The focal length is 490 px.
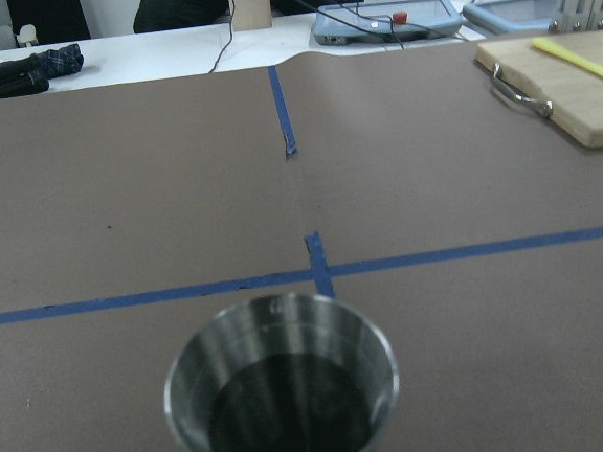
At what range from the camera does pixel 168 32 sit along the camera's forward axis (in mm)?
1196

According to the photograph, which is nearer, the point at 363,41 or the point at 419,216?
the point at 419,216

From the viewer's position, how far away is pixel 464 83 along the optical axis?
51.8 centimetres

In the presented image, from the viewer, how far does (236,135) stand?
0.461 metres

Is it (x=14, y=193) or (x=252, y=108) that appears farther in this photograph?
(x=252, y=108)

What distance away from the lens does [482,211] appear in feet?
1.100

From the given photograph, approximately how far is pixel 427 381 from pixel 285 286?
3.90 inches

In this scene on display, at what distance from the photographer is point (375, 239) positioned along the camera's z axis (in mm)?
320

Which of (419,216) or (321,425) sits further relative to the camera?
(419,216)

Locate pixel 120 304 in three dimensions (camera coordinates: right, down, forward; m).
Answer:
(-0.108, 0.047, 0.289)

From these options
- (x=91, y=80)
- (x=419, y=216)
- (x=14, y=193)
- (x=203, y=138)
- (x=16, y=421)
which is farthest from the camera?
(x=91, y=80)

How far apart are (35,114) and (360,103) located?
0.367 m

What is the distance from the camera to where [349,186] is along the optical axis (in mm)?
375

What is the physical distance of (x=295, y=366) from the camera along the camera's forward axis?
0.424 feet

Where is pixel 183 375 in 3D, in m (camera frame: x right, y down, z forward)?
(-0.027, 0.034, 0.109)

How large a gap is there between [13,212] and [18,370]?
174mm

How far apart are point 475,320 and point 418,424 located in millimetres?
71

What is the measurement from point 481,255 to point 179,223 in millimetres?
206

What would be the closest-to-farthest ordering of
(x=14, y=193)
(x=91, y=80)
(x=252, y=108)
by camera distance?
(x=14, y=193), (x=252, y=108), (x=91, y=80)

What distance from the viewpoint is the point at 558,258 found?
0.291 m

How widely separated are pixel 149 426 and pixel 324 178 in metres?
0.228

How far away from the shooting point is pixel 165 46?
110.3 centimetres

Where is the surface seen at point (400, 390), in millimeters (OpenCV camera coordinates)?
(46, 77, 229)
